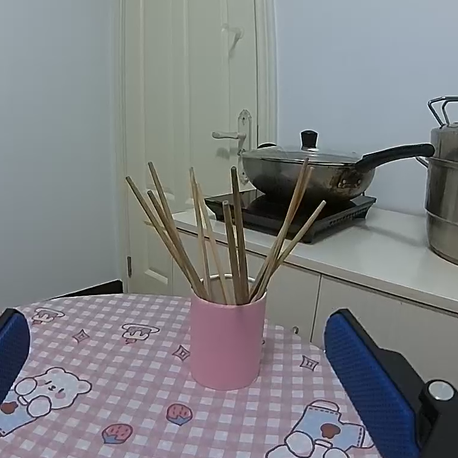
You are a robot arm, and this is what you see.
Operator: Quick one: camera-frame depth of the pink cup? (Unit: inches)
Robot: Approximately 13.3 inches.
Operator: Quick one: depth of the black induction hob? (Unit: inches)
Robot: Approximately 26.8 inches.
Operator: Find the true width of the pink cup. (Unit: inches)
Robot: Approximately 2.8 inches.
